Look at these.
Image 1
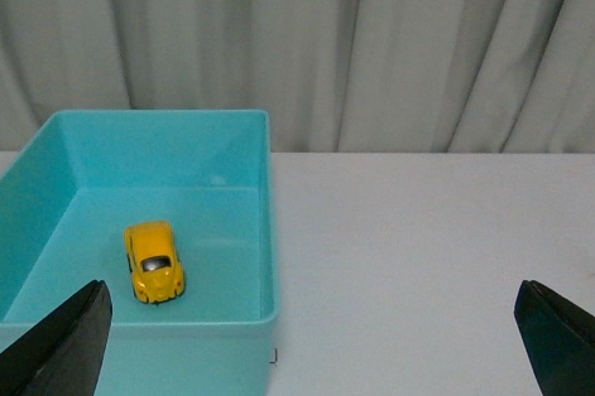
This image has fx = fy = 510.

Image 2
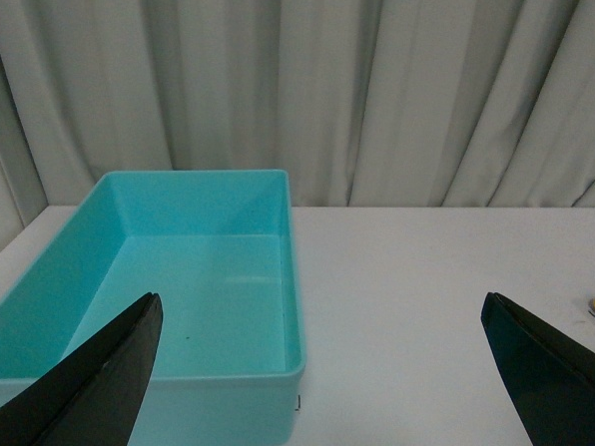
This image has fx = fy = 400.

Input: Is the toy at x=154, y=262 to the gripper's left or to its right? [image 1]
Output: left
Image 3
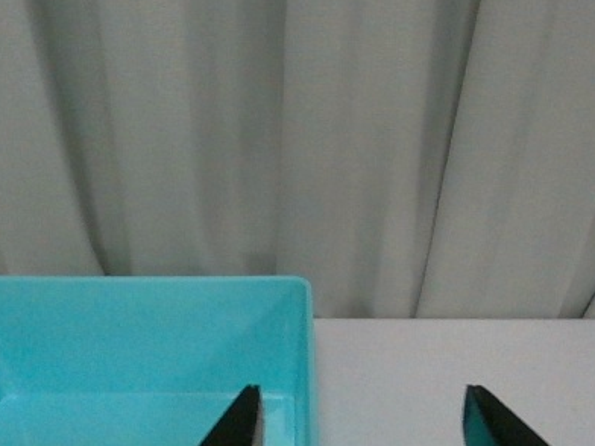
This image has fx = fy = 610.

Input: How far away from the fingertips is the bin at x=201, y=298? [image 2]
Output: 37.9 centimetres
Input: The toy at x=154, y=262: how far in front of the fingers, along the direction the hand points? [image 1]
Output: 25.6 centimetres
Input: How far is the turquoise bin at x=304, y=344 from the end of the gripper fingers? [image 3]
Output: 26.8 centimetres
